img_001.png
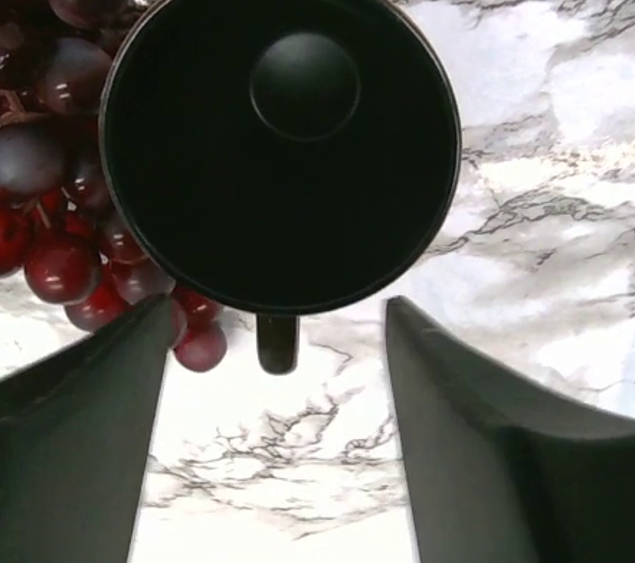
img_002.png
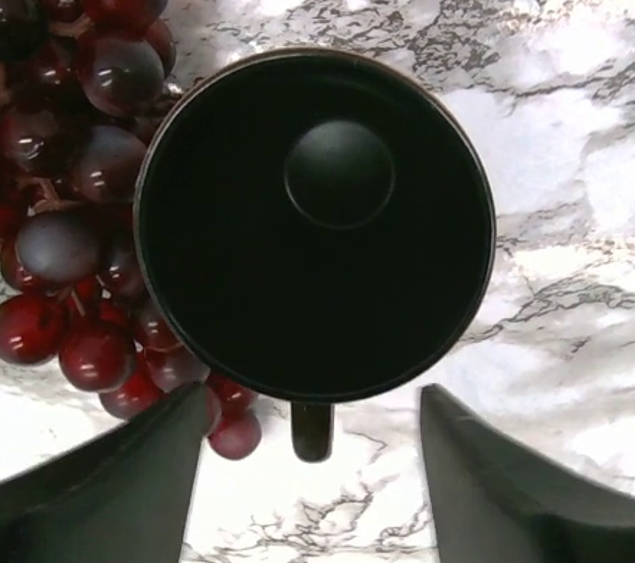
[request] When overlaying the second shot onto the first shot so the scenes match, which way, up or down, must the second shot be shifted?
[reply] up
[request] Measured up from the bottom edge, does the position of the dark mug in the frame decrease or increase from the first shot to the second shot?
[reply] decrease
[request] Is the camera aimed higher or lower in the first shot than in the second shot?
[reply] lower
